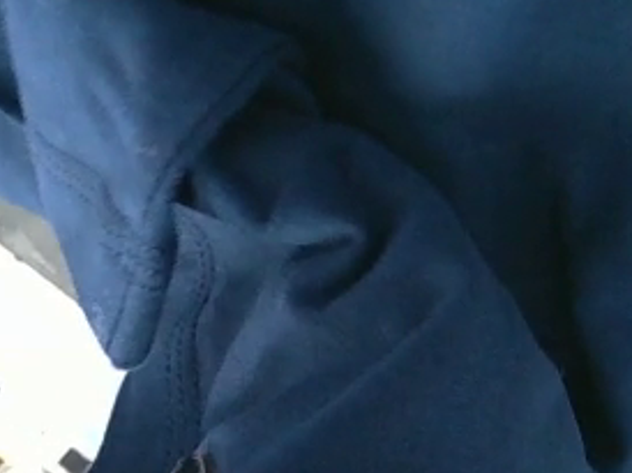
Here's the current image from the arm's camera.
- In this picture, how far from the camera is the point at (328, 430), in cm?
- 12.3 centimetres
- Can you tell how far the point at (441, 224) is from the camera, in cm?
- 14.6 centimetres
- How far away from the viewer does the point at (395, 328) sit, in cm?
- 13.8 centimetres
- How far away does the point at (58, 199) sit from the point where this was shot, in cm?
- 16.9 centimetres
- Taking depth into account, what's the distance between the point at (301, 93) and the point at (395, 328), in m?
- 0.045 metres
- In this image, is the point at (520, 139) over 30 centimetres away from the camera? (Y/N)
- N
